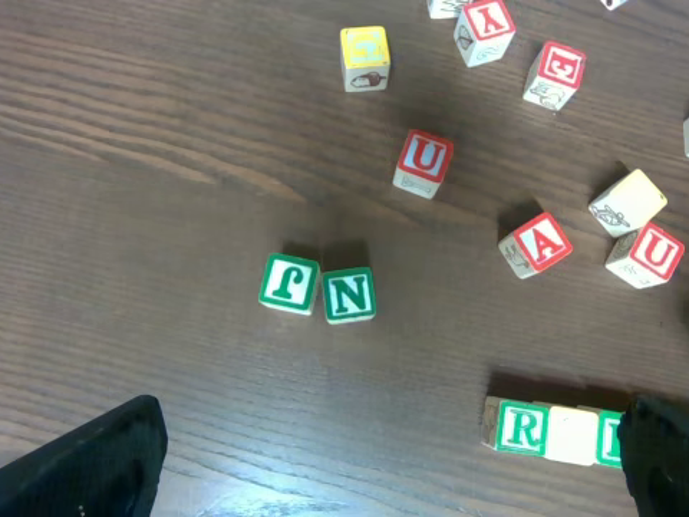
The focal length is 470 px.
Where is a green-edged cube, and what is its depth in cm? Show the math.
Location: (514, 432)
Edges: (482, 422), (547, 431)
Span in the image = √((547 - 482)² + (431 - 422)²) = 66 px
Physical span ≈ 4.0 cm
Depth = focal length · physical span / span in the image = 470 · 4.0 / 66 = 28.5 cm
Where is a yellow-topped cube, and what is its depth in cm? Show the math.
Location: (363, 50)
Edges: (340, 58), (389, 58)
Span in the image = 389 - 340 = 49 px
Physical span ≈ 3.2 cm
Depth = focal length · physical span / span in the image = 470 · 3.2 / 49 = 30.7 cm
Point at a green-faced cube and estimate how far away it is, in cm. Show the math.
Location: (290, 275)
Edges: (284, 311), (295, 257)
Span in the image = √((295 - 284)² + (311 - 257)²) = 55 px
Physical span ≈ 3.2 cm
Depth = focal length · physical span / span in the image = 470 · 3.2 / 55 = 27.3 cm
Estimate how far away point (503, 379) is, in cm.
30.2
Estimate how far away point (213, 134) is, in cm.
31.8
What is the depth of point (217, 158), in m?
0.32
